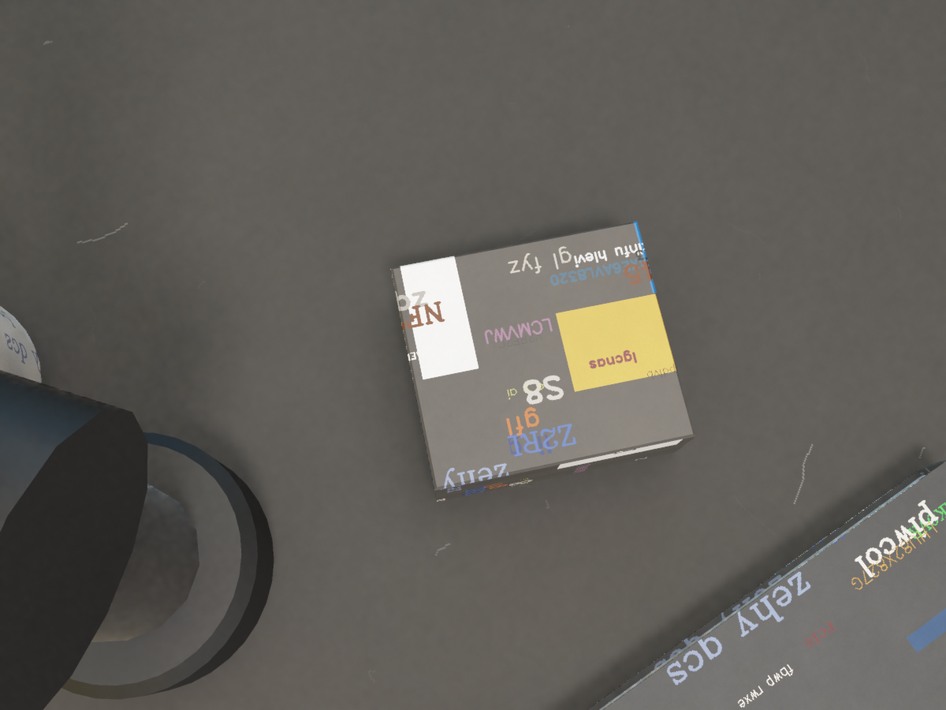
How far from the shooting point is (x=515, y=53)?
1.226 ft

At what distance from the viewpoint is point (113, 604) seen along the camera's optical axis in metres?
0.23

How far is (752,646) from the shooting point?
0.30 metres

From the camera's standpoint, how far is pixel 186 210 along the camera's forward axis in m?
0.35

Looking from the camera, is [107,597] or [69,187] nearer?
[107,597]

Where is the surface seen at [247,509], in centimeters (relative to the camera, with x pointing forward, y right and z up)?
(29.5, -6.8, -4.7)

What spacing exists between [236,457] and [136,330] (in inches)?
2.30

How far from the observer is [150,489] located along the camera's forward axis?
26.6 centimetres

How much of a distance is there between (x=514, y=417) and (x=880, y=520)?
121mm

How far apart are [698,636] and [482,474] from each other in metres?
0.09

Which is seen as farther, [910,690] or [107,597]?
[910,690]

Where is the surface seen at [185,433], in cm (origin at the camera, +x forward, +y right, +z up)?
(33.2, -9.8, -2.7)

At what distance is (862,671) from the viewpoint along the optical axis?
29.6 cm

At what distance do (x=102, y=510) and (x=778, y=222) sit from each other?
0.27 meters

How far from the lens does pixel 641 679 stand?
0.31 m

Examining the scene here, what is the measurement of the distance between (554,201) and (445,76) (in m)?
0.07

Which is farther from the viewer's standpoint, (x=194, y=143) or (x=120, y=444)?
(x=194, y=143)

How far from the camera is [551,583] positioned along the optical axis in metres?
0.32

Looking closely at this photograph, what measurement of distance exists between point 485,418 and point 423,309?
4.1cm

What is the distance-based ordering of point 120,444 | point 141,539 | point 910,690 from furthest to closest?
point 910,690, point 141,539, point 120,444

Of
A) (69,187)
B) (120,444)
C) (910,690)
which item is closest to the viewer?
(120,444)

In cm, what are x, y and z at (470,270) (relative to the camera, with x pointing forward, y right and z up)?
(31.7, -0.1, 2.8)

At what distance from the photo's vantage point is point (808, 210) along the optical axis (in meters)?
0.36
